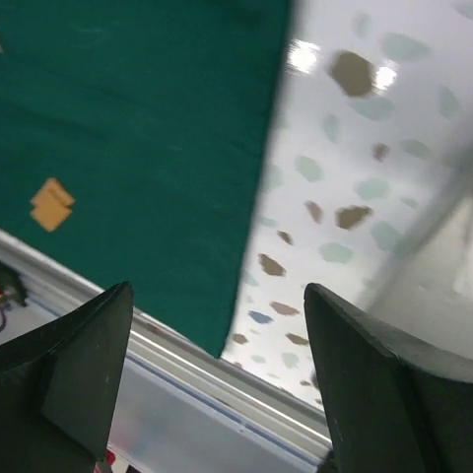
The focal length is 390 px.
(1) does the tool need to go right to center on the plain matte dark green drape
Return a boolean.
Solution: False
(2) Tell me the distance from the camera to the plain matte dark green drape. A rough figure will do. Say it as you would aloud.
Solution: Nine inches.
